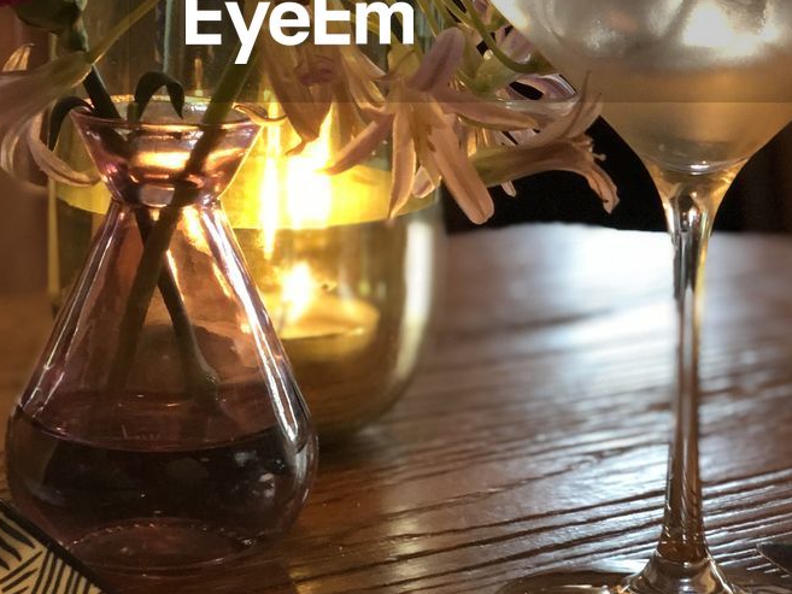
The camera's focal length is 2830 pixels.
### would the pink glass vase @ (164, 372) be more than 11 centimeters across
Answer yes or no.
No

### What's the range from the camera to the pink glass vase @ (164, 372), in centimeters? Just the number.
68.2

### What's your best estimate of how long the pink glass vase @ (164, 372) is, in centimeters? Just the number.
11.0

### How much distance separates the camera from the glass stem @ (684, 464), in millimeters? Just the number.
654

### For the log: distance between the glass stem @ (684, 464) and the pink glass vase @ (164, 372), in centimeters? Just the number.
12.6

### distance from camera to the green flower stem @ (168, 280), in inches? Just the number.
27.1

